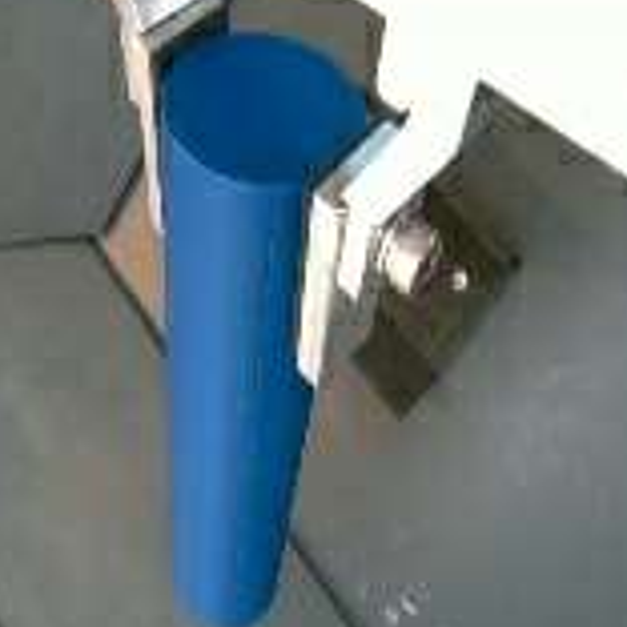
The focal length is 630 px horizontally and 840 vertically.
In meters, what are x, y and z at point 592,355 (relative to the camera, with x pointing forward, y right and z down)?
(0.419, 0.173, 0.021)

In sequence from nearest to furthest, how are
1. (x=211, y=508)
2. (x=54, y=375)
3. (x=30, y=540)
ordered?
(x=211, y=508) → (x=30, y=540) → (x=54, y=375)

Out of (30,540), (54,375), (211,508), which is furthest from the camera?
(54,375)

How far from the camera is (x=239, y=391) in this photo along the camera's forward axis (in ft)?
0.48

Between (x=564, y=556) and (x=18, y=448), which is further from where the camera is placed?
(x=18, y=448)

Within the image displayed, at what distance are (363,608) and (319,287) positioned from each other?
0.39m

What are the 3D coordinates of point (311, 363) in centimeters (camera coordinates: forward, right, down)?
(13.1, -0.1, 0.8)

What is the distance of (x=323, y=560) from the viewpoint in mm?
483

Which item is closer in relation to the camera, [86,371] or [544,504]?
[544,504]

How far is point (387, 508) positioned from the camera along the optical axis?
0.47 metres

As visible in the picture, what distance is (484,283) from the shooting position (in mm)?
435

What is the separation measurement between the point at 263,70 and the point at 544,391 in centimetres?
34.1

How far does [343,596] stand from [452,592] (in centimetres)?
8.1

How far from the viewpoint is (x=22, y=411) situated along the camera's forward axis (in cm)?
48.0

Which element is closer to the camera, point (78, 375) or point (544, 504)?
point (544, 504)

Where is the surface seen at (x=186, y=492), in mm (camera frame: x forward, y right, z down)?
(173, -36, 38)

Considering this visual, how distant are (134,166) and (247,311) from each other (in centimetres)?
44.0

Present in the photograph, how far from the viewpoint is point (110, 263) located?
557 mm

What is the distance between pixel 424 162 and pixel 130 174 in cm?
47.4

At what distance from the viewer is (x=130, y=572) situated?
1.466ft

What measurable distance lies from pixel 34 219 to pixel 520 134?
392 millimetres

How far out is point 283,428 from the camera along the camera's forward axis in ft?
0.52

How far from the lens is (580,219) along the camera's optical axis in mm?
422
